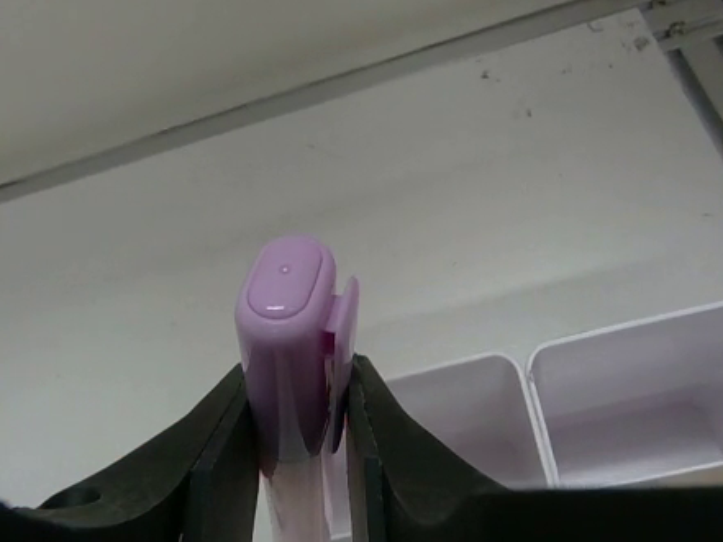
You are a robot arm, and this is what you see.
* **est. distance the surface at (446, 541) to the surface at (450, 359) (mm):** 333
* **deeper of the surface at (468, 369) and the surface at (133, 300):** surface at (133, 300)
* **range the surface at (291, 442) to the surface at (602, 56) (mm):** 403
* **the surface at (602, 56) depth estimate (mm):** 442
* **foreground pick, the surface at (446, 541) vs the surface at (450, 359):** surface at (446, 541)
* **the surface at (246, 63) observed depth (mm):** 469
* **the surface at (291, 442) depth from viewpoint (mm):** 123
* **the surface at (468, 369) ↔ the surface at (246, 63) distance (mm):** 322
